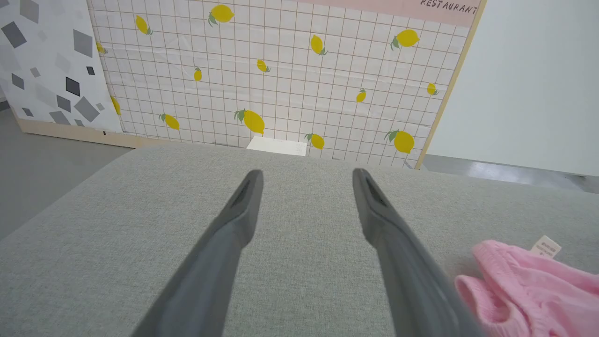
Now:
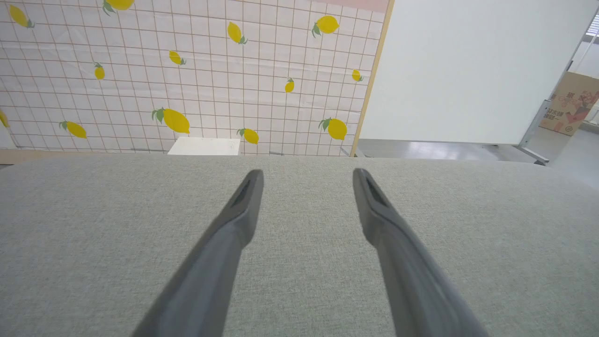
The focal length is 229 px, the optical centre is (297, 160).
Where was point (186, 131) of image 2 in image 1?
[261, 131]
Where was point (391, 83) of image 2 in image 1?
[466, 99]
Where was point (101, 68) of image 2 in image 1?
[199, 71]
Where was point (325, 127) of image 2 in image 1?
[391, 139]
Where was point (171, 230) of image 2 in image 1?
[286, 213]
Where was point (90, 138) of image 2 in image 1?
[181, 130]
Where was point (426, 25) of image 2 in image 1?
[512, 40]
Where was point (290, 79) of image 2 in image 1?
[362, 90]
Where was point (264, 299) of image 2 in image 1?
[373, 283]
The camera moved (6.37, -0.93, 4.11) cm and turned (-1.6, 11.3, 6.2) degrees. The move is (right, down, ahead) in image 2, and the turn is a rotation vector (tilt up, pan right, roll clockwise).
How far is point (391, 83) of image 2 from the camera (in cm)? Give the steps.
Match in image 1: (466, 99)
Lens distortion: small
Corrected for the turn = (466, 99) rotated by (1.6, -11.3, -6.2) degrees = (399, 85)
Disparity in x = 399 − 391 = 8 px, too small to triangulate
Depth by eye ≈ 102.1 cm
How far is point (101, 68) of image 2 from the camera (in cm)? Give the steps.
Match in image 1: (199, 71)
Lens distortion: too large to triangulate
Depth by eye ≈ 67.6 cm
